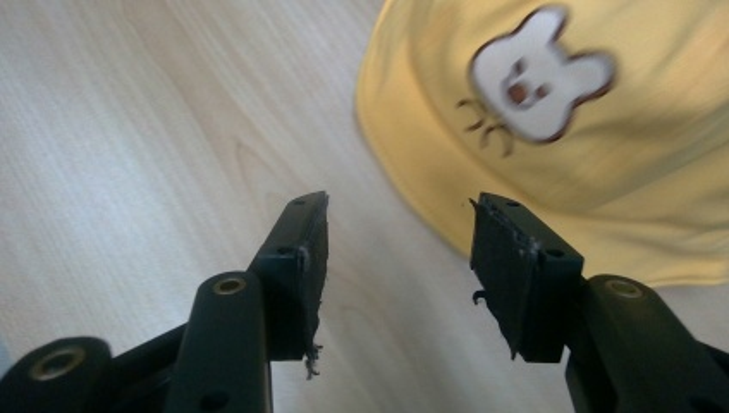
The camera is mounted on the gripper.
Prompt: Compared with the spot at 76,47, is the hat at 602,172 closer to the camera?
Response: Yep

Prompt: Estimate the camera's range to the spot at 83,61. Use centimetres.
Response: 19.4 centimetres

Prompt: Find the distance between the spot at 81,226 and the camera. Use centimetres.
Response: 17.2 centimetres

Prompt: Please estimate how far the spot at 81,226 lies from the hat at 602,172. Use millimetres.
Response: 224 millimetres

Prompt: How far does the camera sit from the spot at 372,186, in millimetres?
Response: 193 millimetres

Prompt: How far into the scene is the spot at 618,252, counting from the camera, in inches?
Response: 6.7 inches

